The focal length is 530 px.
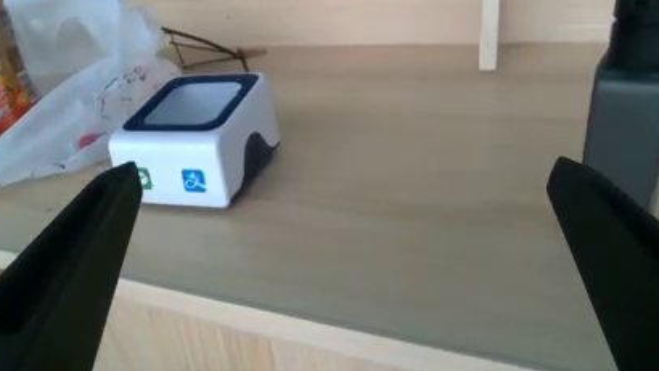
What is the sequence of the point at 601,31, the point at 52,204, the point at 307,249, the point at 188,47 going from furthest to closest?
the point at 188,47
the point at 601,31
the point at 52,204
the point at 307,249

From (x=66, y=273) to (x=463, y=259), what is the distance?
10.49 inches

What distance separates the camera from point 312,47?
76.0 centimetres

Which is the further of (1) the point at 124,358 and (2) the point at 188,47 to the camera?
(2) the point at 188,47

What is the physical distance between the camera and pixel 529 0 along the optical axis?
2.001ft

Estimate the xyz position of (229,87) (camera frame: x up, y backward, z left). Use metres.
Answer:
(0.081, -0.441, 0.084)

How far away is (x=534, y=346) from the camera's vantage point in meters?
0.257

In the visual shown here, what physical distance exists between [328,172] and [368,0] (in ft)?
1.180

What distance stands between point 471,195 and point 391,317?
0.130 metres

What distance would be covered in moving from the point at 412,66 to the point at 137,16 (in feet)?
1.061

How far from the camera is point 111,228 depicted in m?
0.102

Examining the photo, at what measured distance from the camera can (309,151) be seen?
18.50 inches

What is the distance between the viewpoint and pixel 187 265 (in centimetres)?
34.8

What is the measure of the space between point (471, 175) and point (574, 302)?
0.140 m

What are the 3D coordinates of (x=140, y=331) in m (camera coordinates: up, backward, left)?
(-0.101, -0.357, 0.130)

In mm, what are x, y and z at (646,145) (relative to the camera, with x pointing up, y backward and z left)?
(20, -270, -158)

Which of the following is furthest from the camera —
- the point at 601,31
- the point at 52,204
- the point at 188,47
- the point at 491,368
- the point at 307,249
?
the point at 188,47

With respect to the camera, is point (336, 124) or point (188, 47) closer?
point (336, 124)

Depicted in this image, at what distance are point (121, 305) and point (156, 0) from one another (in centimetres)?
63.3

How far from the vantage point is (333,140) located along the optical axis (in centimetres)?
48.4

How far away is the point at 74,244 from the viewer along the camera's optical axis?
91mm

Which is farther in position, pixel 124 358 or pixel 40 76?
pixel 40 76

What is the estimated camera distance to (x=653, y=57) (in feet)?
0.853
